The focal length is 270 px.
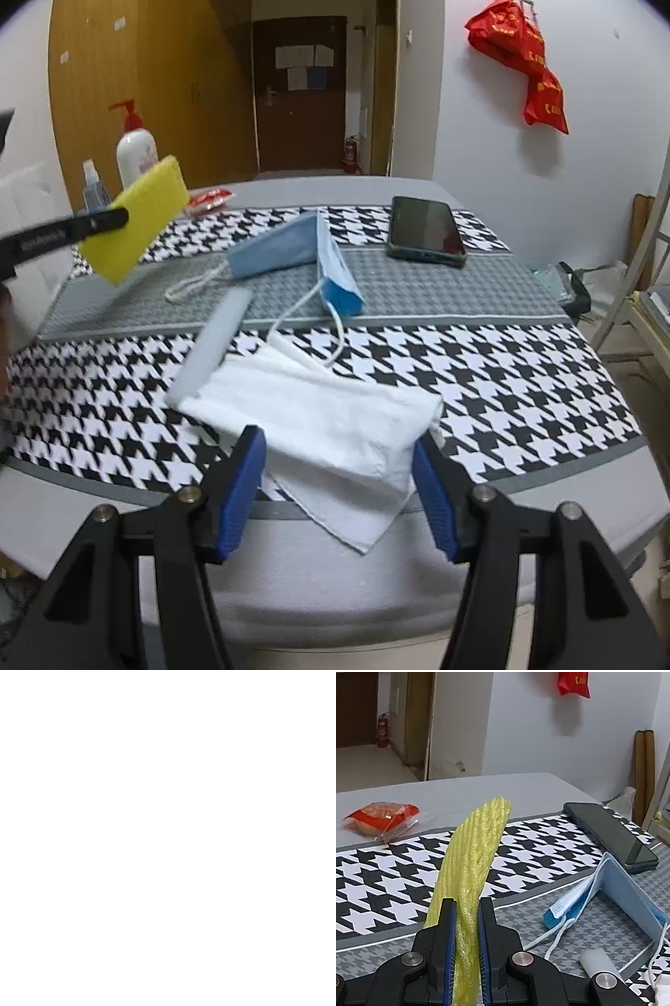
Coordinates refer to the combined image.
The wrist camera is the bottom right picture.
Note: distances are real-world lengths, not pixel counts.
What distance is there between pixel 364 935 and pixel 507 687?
1299mm

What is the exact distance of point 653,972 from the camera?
191 millimetres

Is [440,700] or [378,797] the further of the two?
[440,700]

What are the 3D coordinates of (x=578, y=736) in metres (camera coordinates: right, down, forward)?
(0.490, -0.636, 1.592)

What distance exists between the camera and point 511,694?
121.2 cm

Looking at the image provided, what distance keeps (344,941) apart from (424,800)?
9.97 inches

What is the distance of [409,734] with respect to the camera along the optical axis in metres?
2.48

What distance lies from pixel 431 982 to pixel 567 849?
285mm

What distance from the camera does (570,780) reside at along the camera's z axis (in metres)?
1.76

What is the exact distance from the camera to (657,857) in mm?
332

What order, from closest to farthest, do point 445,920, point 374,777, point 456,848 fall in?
point 445,920 → point 456,848 → point 374,777

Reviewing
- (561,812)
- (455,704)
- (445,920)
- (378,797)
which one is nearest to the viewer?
(445,920)

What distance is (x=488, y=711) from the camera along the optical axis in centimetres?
121.5

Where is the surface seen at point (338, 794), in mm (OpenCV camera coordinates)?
(-250, -69, 360)

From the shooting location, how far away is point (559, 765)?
163.5cm

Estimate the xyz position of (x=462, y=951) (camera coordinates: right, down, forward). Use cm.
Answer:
(-1.6, 4.8, 10.8)

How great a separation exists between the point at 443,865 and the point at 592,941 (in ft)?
0.50

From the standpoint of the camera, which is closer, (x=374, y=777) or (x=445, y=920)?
(x=445, y=920)

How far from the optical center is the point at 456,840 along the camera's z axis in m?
0.15

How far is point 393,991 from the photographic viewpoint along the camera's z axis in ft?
0.20

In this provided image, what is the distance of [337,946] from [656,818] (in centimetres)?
147.2

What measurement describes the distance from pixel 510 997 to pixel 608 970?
0.488ft
